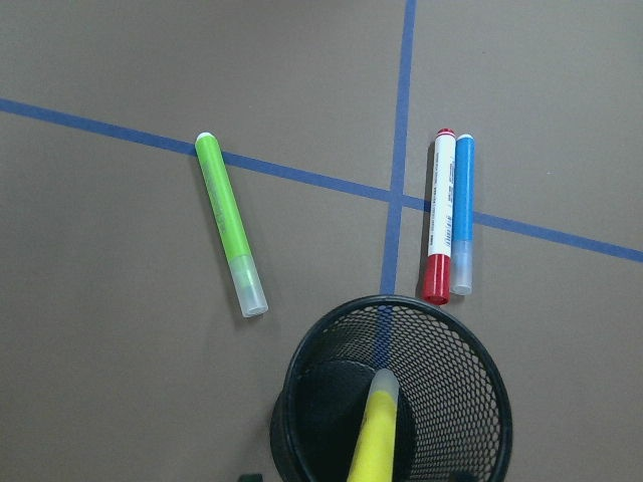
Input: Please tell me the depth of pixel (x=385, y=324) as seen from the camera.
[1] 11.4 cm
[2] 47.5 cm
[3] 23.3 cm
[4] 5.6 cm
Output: 3
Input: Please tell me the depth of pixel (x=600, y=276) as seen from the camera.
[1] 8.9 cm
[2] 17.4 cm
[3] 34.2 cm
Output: 3
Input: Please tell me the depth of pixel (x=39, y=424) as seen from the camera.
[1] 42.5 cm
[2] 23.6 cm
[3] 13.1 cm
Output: 2
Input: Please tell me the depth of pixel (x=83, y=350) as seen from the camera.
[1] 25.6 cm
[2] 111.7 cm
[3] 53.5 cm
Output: 1
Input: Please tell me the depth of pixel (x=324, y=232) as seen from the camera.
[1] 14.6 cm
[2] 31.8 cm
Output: 2
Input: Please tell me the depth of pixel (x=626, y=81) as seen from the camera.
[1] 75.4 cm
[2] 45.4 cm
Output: 2
